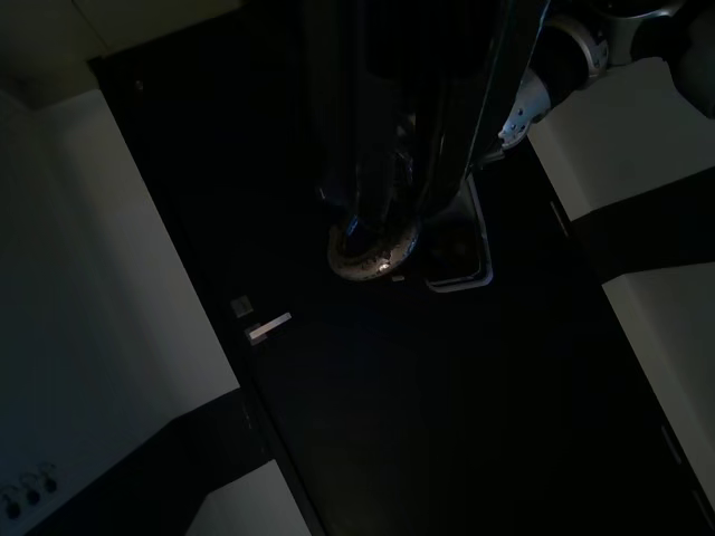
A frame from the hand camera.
[request] Give the 3D distance separating the spot at pixel (485, 118) and the spot at pixel (406, 245). No need to be exact.
[reply] approx. 3 cm
[request] Give the 3D distance separating the spot at pixel (93, 361) and the spot at pixel (679, 181). No need to be exact.
[reply] approx. 131 cm
[request] Give the 3D distance separating the spot at pixel (35, 484) and the spot at pixel (483, 104). No need to be exact.
[reply] approx. 79 cm
[request] Depth reading at the spot at pixel (465, 99)? No need to be exact.
[reply] approx. 7 cm
[request] How far away does the spot at pixel (679, 181) sit from the point where this was shot? No need to be exact.
[reply] approx. 97 cm
[request] Find the distance between the spot at pixel (93, 361) and the camera. No need to be exact.
[reply] approx. 87 cm
[request] Does the spot at pixel (483, 104) fall at a range of less than 14 cm from the camera? Write 1 for yes and 0 for no.
[reply] 1
[request] Of the two, the spot at pixel (35, 484) and the spot at pixel (485, 118), which is closest to the camera?
[reply] the spot at pixel (485, 118)
